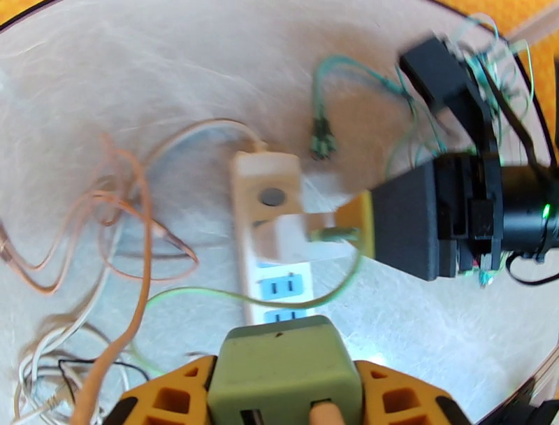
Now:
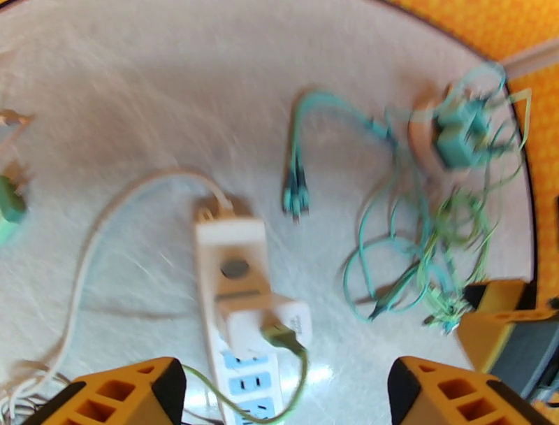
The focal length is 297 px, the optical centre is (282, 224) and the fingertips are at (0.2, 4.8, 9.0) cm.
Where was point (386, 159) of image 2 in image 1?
[404, 112]
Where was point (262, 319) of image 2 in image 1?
[307, 223]
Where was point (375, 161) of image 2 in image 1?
[394, 114]
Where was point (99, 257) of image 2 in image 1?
[139, 202]
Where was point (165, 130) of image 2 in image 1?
[200, 91]
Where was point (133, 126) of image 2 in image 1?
[171, 90]
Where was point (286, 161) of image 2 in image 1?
[311, 114]
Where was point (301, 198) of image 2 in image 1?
[327, 141]
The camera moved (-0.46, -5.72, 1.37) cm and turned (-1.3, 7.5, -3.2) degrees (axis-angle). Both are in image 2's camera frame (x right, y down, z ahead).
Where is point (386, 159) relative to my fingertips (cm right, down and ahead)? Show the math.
In image 1: (404, 112)
Lens distortion: too large to triangulate
Depth: about 29.5 cm
Right of the camera: about 11.1 cm
Down from the camera: about -6.9 cm
Offset = (right, down, depth) - fingertips = (11.1, -6.9, 29.5) - (0.2, 4.8, 9.0) = (10.9, -11.7, 20.5) cm
Between the fingers? no
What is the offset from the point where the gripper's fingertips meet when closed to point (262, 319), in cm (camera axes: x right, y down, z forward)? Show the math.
In image 1: (307, 223)
Lens distortion: small
With the camera's turn undone = (307, 223) rotated by (1.3, -7.5, 3.2) degrees = (268, 217)
Parallax in y = 217 - 319 = -102 px
Pixels from centre = 217 - 224 = -7 px
Depth = (focal length * move down - pixels from centre * move ahead) / parallax = (297 * (-5.72) - (-7) * 1.37) / (-102) = (-1698.84 - (-9.59)) / (-102) = -1689.25 / (-102) = 16.6 cm
Right of the camera: about -1.2 cm
Down from the camera: about 5.6 cm
Offset = (right, down, depth) - fingertips = (-1.2, 5.6, 16.6) - (0.2, 4.8, 9.0) = (-1.4, 0.8, 7.6) cm
Between the fingers? no
